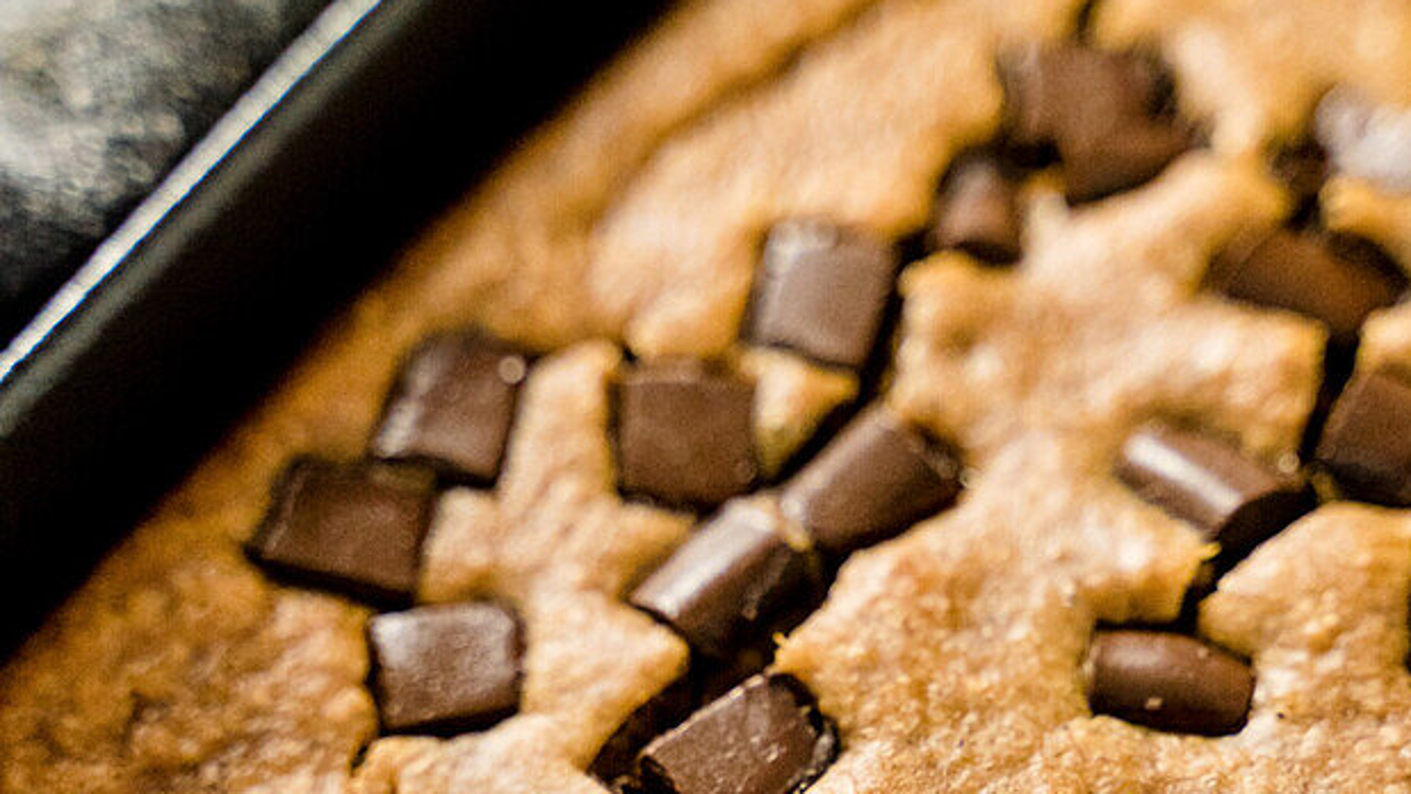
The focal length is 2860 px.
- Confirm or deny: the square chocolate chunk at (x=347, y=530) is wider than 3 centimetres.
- No
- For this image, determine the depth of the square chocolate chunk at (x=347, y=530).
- 20.3 centimetres
